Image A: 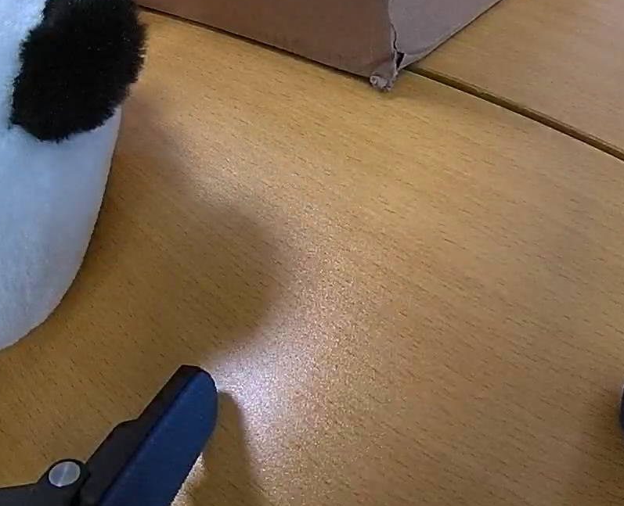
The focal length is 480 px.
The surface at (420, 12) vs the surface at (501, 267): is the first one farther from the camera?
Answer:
yes
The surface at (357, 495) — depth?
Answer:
That's 3.9 in.
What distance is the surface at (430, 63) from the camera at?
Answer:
It's roughly 7.2 in from the lens.
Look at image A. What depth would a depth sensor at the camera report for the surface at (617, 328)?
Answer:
It's 4.3 in away.
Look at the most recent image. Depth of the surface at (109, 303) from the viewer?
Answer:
5.6 in from the camera.
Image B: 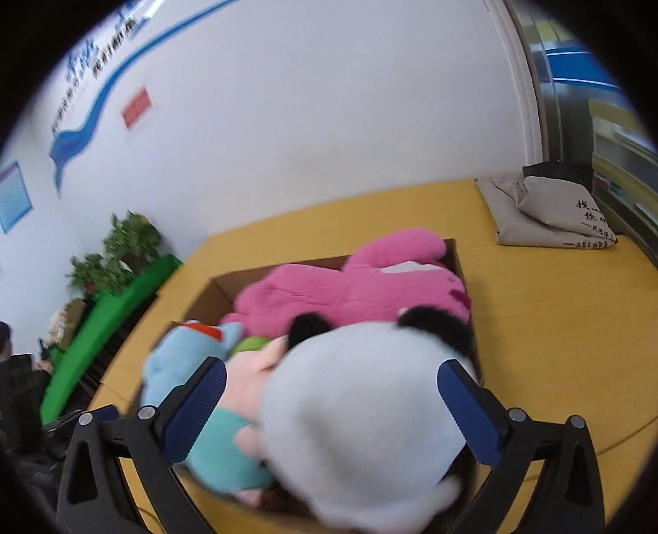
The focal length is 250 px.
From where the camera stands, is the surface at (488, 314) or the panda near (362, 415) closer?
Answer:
It's the panda near (362, 415).
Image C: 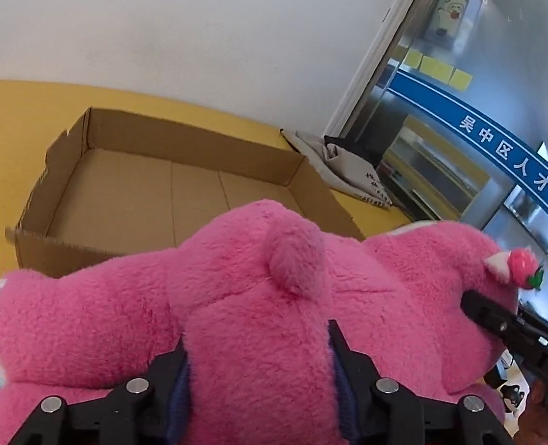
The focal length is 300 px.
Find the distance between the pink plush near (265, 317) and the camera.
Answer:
The pink plush near (265, 317) sits about 3.8 in away.
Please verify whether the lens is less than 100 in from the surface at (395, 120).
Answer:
yes
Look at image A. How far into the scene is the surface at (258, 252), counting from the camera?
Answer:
5.7 in from the camera.
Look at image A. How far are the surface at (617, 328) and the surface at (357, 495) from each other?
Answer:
Looks like 3.1 in.
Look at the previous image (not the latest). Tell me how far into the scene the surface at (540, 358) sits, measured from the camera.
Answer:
The depth is 8.7 in.
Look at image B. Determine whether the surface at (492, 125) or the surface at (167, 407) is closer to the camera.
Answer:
The surface at (167, 407) is closer to the camera.
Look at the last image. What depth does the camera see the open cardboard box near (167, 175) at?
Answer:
It's roughly 19.9 in from the lens.
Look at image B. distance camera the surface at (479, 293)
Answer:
Close to 13.4 in.
